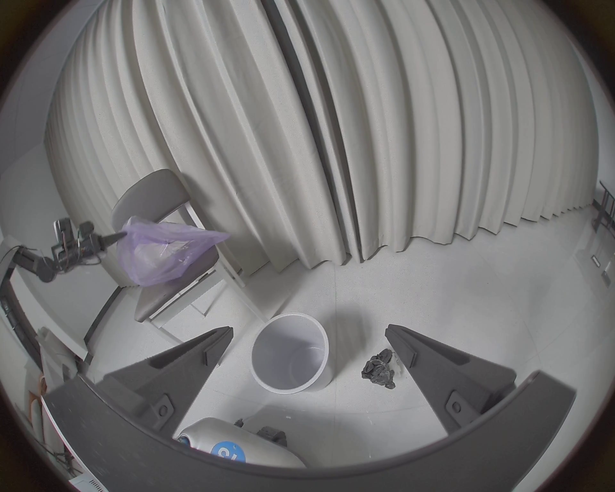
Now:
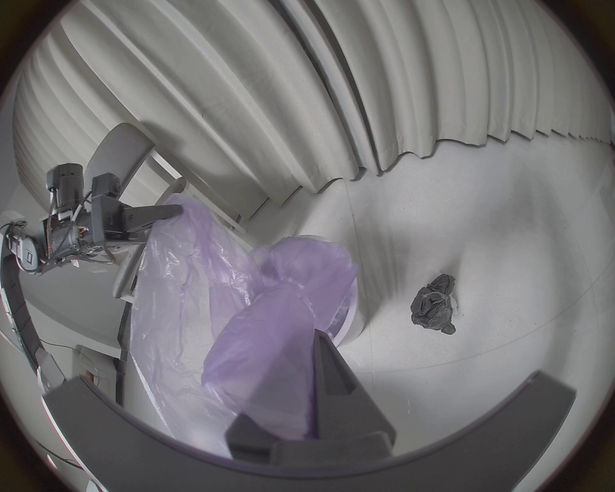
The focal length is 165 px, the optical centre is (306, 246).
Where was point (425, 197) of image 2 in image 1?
[392, 286]
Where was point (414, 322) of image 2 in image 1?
[362, 377]
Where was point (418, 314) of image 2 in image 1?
[364, 371]
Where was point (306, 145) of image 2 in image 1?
[309, 232]
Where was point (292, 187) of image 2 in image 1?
[291, 259]
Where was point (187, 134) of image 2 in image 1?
[217, 197]
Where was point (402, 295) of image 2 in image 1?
[363, 359]
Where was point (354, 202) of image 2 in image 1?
[338, 282]
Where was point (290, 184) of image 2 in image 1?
[290, 256]
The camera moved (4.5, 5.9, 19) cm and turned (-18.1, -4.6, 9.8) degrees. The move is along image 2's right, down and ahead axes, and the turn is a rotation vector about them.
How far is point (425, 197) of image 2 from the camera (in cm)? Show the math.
Match in image 1: (392, 286)
Lens distortion: too large to triangulate
Depth ≈ 48.0 cm
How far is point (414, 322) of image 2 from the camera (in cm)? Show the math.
Match in image 1: (362, 377)
Lens distortion: too large to triangulate
Depth ≈ 22.4 cm
